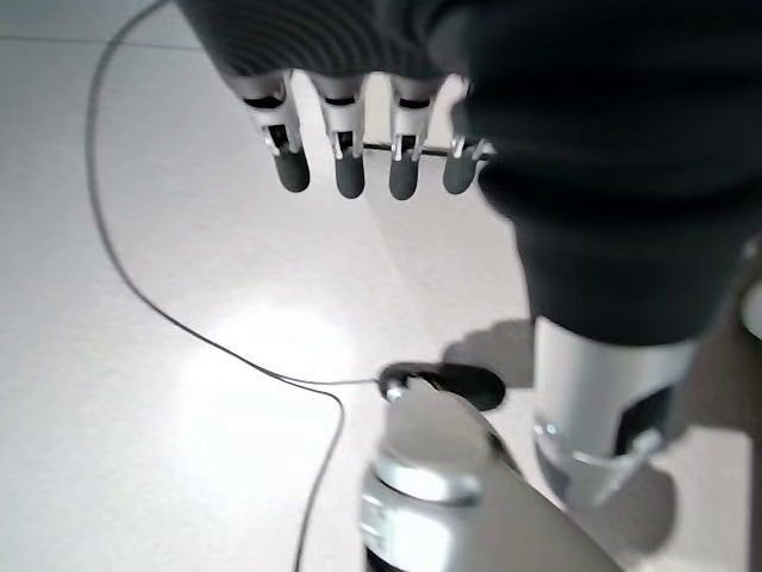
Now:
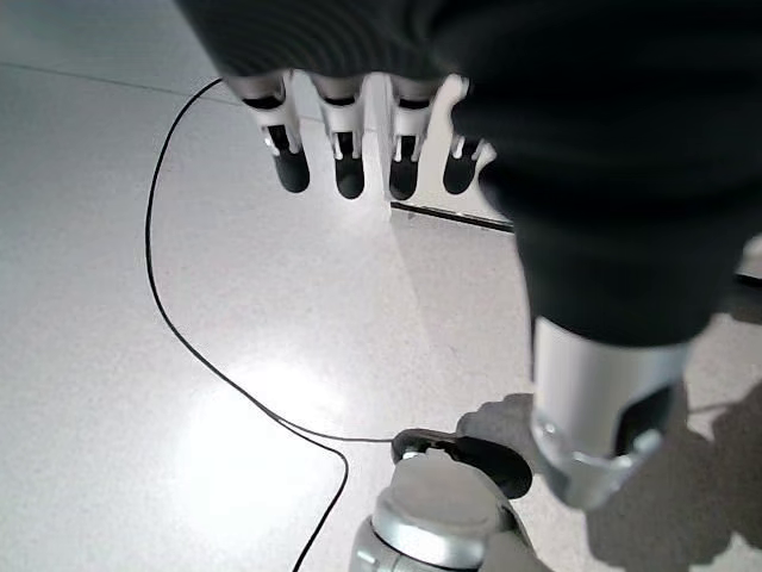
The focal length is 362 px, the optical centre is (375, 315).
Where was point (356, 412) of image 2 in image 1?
[341, 356]
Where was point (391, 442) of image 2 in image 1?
[377, 378]
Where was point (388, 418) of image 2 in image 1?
[372, 357]
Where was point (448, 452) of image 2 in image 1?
[429, 380]
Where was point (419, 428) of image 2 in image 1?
[400, 361]
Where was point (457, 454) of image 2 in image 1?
[438, 381]
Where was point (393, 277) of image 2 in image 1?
[359, 220]
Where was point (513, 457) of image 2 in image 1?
[488, 375]
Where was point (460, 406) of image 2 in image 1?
[436, 337]
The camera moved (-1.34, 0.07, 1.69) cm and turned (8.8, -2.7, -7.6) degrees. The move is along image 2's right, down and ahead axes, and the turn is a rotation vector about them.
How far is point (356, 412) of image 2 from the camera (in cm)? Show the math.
In image 1: (341, 356)
Lens distortion: small
Corrected for the turn = (341, 356) rotated by (-8.8, 2.7, 7.6) degrees = (348, 409)
Parallax in x = 348 - 356 = -8 px, too small to triangulate
Depth by eye ~ 58.9 cm
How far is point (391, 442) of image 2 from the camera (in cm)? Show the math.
In image 1: (377, 378)
Lens distortion: small
Corrected for the turn = (377, 378) rotated by (-8.8, 2.7, 7.6) degrees = (382, 438)
Parallax in x = 382 - 391 = -9 px, too small to triangulate
Depth by eye ~ 57.1 cm
